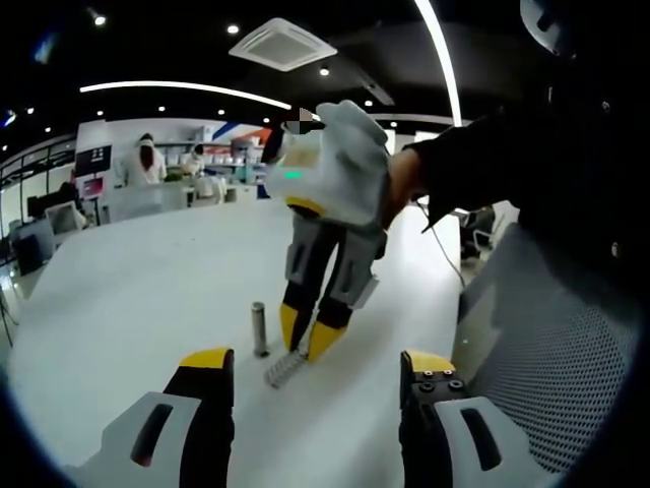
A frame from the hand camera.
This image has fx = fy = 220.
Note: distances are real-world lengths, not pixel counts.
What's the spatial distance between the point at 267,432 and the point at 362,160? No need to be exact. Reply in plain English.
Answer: The distance of the point at 267,432 from the point at 362,160 is about 0.19 meters.
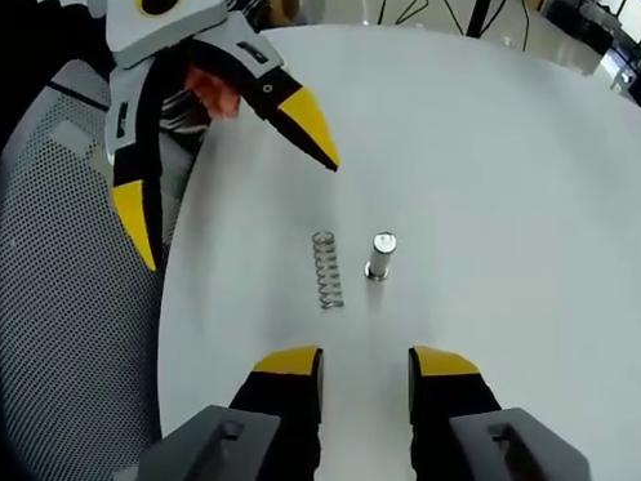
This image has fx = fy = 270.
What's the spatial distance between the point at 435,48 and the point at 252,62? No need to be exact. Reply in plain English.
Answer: The distance of the point at 435,48 from the point at 252,62 is about 0.31 meters.
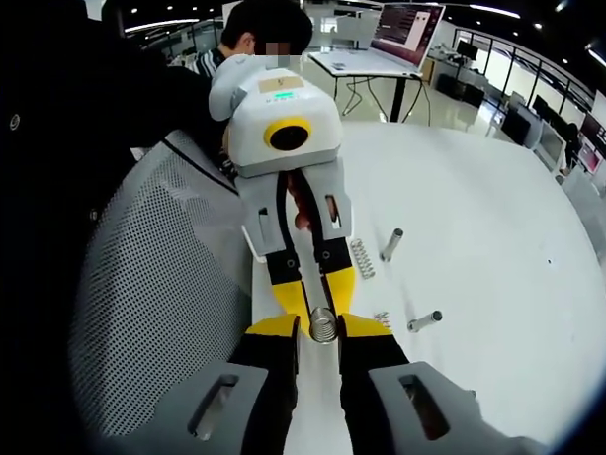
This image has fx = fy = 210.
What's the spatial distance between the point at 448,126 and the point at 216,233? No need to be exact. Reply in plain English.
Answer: The distance of the point at 448,126 from the point at 216,233 is about 3.21 meters.
